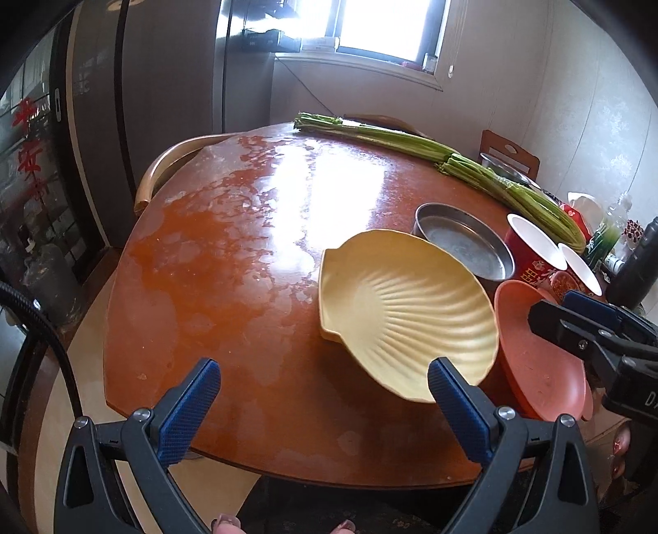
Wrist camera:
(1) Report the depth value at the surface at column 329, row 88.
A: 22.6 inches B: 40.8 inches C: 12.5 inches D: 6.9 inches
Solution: B
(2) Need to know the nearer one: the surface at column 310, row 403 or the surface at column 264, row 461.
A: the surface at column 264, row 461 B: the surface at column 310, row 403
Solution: A
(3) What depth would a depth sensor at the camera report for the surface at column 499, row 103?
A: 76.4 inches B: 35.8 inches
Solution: B
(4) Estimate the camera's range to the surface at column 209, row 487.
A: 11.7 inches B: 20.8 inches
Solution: B
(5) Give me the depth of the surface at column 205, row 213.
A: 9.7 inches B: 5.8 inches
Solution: A
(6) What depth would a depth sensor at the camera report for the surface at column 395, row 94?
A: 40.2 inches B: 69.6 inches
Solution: A
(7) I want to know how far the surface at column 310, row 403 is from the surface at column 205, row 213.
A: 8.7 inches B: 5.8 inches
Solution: A
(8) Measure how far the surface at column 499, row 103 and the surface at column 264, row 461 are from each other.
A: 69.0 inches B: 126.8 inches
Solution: A
